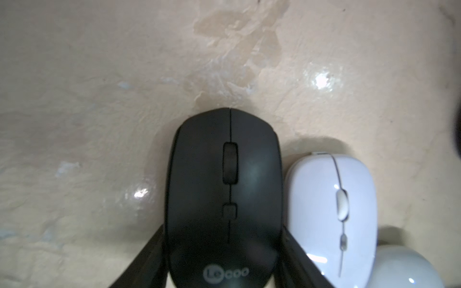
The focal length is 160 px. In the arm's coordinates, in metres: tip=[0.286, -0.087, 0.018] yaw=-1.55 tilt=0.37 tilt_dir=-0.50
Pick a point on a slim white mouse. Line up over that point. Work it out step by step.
Slim white mouse: pixel (330, 192)
Spot straight below the gripper: (222, 226)
Gap right in the picture ≈ 0.054 m
Gap up in the picture ≈ 0.026 m
Picture right, in the arm's axes = (cos(yaw), sin(yaw)) = (cos(-1.55), sin(-1.55)) = (0.021, -1.000)
Picture up, in the arm's axes = (-sin(yaw), cos(yaw)) = (1.000, 0.021)
Move = gap right · picture right + gap up · picture up = 0.054 · (0.021, -1.000) + 0.026 · (1.000, 0.021) = (0.027, -0.053) m
Goal = tip + move = (0.286, -0.087) + (0.027, -0.053) = (0.313, -0.140) m
Length of the move = √(0.027² + (-0.053)²) = 0.059 m
Lined up before moving (within 0.02 m)? 0.059 ≥ 0.02, so no
